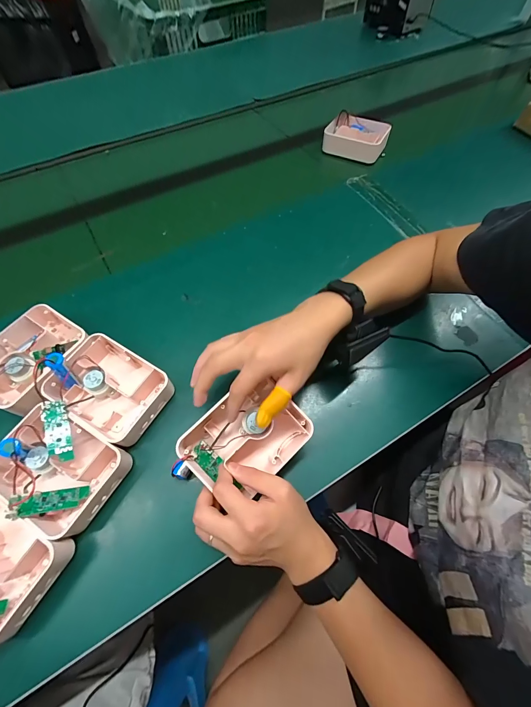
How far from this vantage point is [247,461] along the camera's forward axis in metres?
0.347

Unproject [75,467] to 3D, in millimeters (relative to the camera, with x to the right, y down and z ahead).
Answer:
(-224, 134, 351)

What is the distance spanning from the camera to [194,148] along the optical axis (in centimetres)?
78.8

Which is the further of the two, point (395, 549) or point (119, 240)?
point (119, 240)

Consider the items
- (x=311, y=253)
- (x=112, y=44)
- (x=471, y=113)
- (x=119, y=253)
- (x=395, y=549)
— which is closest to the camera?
(x=395, y=549)

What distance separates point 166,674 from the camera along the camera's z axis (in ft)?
2.147

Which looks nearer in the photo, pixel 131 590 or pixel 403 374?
pixel 131 590

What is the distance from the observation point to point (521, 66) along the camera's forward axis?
88.6 centimetres

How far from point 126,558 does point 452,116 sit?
49.75 inches

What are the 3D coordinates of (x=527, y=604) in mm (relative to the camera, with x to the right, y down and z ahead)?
(193, 186, 220)

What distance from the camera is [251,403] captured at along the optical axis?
355 mm

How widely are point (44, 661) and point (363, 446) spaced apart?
0.391 meters

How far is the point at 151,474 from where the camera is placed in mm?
374

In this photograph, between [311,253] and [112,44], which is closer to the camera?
[311,253]

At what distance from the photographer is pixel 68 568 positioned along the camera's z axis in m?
0.312

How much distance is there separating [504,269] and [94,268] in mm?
568

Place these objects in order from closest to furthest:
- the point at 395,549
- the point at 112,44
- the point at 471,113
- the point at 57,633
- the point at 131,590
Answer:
the point at 57,633
the point at 131,590
the point at 395,549
the point at 471,113
the point at 112,44

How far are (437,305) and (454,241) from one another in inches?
4.31

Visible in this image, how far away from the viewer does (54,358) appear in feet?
1.108

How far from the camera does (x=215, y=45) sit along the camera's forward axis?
3.477ft

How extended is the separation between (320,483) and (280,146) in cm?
69.9

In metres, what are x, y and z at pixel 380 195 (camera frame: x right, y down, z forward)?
(0.225, -0.308, 0.582)

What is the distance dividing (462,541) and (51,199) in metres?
0.934
